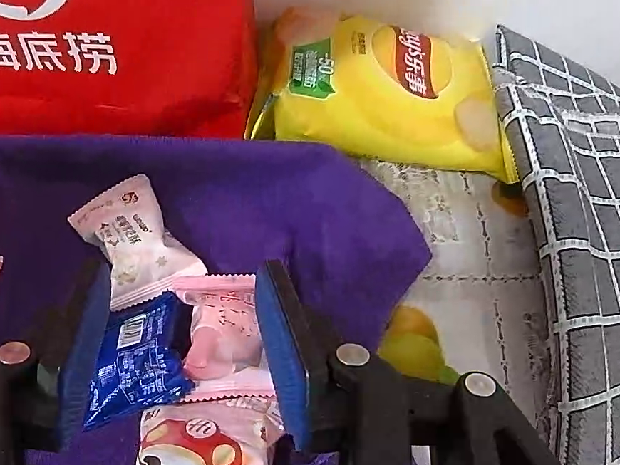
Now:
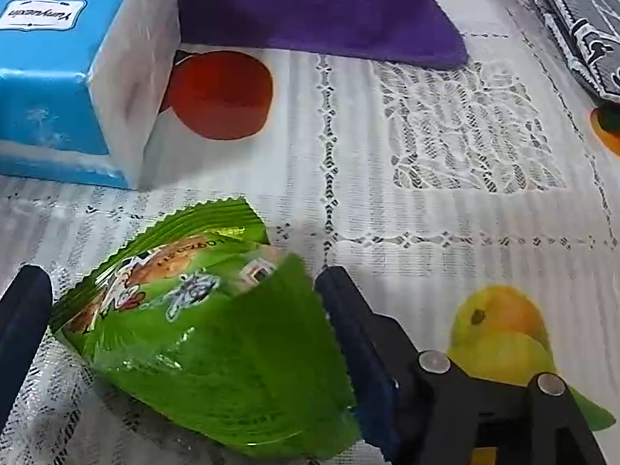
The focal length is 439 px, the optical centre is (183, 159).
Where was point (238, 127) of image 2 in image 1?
out of view
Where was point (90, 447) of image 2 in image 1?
out of view
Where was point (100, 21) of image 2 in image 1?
out of view
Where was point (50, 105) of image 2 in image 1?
out of view
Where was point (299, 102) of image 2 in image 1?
out of view
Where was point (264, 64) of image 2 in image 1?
out of view
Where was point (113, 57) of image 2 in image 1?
out of view
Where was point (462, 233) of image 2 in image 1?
out of view
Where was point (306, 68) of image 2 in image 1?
out of view
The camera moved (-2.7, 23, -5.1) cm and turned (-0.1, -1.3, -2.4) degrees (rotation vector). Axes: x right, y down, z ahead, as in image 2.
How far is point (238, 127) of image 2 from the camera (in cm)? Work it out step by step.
Match in image 1: out of view, so can't triangulate
Estimated depth ≈ 16.1 cm
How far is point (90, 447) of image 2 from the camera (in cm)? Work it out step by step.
Match in image 1: out of view, so can't triangulate
Estimated depth ≈ 9.3 cm
